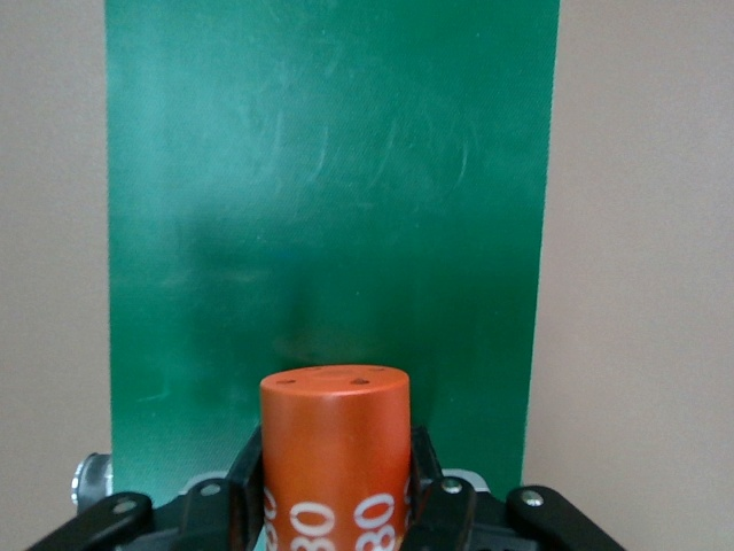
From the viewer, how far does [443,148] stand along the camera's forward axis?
150mm

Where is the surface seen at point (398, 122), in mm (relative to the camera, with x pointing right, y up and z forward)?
(9, 53, 148)

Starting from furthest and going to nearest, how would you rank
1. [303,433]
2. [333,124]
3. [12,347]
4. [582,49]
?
[582,49], [12,347], [333,124], [303,433]

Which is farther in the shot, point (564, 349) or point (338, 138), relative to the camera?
point (564, 349)

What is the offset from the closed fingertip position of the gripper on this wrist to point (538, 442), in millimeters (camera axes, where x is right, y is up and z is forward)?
(104, -28, 83)

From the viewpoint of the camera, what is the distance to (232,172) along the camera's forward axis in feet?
0.47

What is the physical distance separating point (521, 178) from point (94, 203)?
0.618ft

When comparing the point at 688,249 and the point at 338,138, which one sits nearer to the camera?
the point at 338,138

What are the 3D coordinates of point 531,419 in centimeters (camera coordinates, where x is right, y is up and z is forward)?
(8.9, -7.7, 24.5)

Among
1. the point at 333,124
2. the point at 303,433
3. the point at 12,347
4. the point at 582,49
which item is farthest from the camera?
the point at 582,49

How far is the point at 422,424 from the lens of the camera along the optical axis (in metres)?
0.16

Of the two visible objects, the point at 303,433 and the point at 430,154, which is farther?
the point at 430,154

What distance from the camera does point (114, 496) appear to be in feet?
0.36

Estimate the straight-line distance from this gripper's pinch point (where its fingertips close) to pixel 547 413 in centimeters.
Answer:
13.7

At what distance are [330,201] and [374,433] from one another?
0.245 ft

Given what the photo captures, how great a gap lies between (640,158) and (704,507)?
0.692ft

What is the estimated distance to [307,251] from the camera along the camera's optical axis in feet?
0.49

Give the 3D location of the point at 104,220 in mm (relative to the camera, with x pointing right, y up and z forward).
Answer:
(-125, 28, 207)

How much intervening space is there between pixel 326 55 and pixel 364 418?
11.3 centimetres

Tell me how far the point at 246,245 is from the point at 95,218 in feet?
0.35

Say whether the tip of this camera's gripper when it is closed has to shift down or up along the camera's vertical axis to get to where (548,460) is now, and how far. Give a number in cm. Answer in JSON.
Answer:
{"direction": "down", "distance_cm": 4.0}

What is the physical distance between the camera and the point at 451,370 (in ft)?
0.52

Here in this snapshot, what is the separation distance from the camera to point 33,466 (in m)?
0.21

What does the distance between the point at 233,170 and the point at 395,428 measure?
0.308 ft

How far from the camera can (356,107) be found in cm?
14.6

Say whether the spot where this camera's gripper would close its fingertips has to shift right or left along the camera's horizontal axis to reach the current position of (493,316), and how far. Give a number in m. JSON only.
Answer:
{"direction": "right", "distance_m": 0.054}

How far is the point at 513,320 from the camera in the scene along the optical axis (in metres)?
0.16
